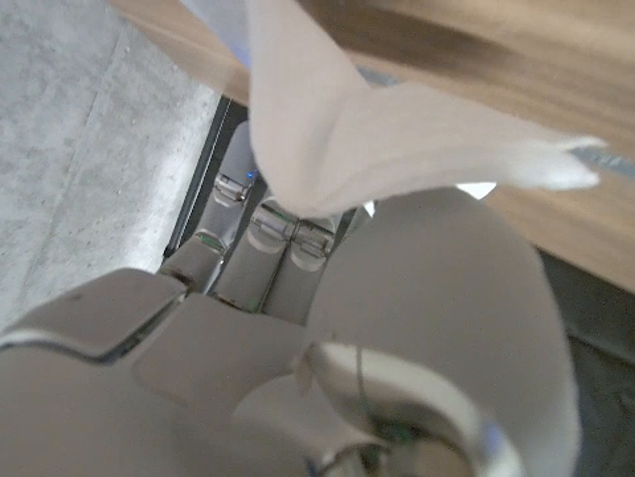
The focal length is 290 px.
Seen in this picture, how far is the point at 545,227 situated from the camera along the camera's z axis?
1.076 feet

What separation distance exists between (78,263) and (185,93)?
359 millimetres

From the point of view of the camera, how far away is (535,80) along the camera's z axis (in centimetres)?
15.5

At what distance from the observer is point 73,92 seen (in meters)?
0.405

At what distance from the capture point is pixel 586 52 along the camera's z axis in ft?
0.422

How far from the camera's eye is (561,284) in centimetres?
40.6

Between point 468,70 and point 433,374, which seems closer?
point 433,374

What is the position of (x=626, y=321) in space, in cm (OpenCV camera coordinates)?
(37.7, 9.5, 38.3)

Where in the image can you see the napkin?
(348, 126)

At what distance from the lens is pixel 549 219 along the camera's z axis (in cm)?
30.7

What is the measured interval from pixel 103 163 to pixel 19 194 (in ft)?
0.403

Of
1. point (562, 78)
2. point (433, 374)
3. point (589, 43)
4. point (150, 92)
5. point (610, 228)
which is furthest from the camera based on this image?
point (150, 92)

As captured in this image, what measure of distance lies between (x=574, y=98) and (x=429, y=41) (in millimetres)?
75

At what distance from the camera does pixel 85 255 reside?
1.716 feet

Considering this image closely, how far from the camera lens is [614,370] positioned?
0.383 m

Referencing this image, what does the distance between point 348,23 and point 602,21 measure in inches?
4.72

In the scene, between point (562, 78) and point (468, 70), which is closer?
point (562, 78)

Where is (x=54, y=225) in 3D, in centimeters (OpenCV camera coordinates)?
(-43.0, -1.9, 45.4)
